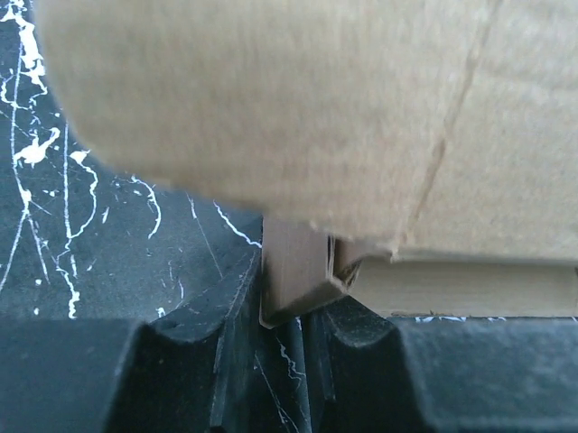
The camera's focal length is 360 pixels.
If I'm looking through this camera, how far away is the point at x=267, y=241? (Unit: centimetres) 13.6 cm
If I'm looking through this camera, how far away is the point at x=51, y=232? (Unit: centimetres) 14.4 cm
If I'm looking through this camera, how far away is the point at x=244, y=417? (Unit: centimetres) 9.8 cm
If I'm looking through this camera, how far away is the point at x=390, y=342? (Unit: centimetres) 3.6 cm
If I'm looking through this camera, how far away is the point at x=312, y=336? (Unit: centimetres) 8.7 cm
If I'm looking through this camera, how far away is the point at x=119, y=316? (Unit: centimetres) 13.8 cm
